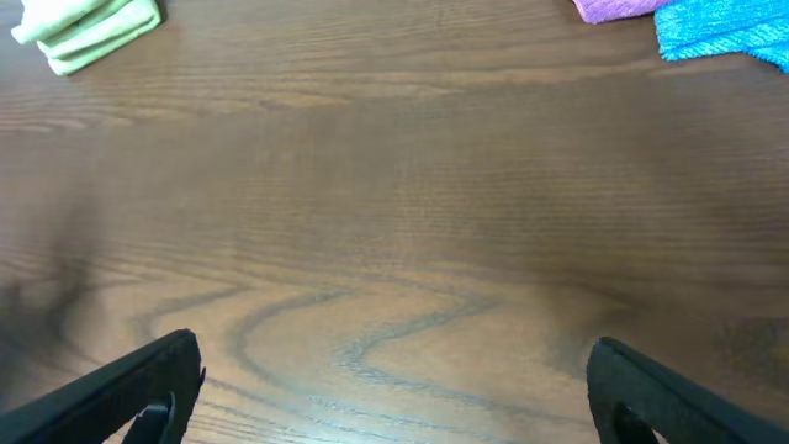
- L/R offset to the cloth located at (721,26) from the tips (cm)?
- right 22.8 centimeters
- please estimate depth for the cloth located at (721,26)
Give it in cm.
- 27.5 centimeters
